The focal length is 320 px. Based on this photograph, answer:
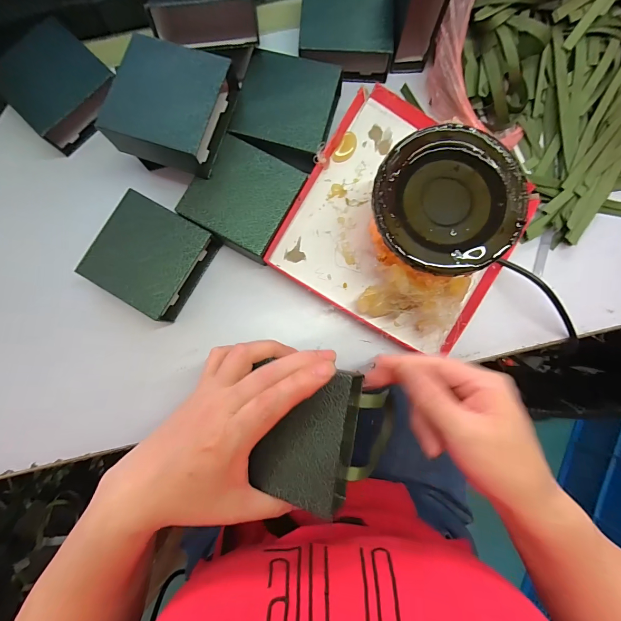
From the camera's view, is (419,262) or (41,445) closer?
(419,262)

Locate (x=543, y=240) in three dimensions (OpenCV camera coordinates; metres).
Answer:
(0.234, -0.071, 0.322)

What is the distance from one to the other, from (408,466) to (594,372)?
665 mm

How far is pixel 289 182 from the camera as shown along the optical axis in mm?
297

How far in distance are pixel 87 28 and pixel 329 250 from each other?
1.149 ft

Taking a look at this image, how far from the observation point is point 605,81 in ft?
1.049

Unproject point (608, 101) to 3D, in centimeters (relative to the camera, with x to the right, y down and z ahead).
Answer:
(30.0, -21.1, 32.3)

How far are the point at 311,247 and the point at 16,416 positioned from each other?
1.371 feet

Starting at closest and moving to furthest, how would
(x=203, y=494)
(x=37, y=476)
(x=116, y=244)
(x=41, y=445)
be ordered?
1. (x=203, y=494)
2. (x=116, y=244)
3. (x=41, y=445)
4. (x=37, y=476)

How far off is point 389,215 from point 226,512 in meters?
0.238

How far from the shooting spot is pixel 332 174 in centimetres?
31.9

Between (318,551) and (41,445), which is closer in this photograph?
(318,551)

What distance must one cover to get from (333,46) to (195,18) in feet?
0.523

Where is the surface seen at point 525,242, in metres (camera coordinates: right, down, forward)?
(0.219, -0.069, 0.326)

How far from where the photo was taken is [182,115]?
26.6 centimetres

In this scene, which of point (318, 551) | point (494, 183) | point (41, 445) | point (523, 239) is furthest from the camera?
point (41, 445)

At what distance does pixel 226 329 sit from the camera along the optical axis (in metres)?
0.321

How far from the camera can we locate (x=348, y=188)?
0.321 metres

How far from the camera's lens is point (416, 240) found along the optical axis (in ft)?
0.813

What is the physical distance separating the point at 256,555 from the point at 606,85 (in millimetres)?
529

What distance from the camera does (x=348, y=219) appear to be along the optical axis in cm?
32.2

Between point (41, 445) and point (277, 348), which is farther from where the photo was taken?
point (41, 445)

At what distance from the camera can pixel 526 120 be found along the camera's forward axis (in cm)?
33.5
